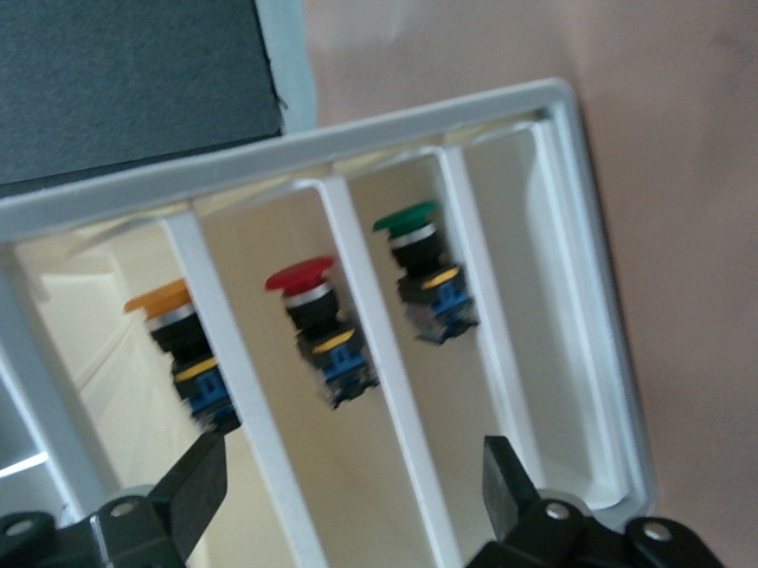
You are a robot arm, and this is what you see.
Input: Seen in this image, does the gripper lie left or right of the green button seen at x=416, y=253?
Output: left
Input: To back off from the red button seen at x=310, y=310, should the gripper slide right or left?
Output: right
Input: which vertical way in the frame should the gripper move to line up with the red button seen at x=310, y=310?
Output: up
